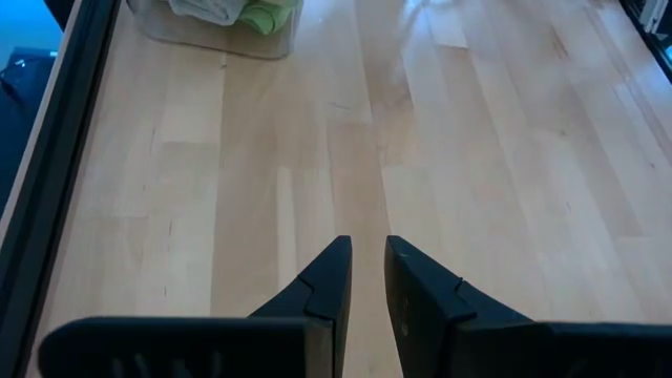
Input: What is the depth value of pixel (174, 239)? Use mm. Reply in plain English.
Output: I'd say 245 mm.
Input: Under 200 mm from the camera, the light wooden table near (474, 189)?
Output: no
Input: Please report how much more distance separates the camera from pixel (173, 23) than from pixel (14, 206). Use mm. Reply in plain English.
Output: Looks like 106 mm.
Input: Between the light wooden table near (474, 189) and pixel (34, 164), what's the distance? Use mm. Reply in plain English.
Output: I'd say 354 mm.
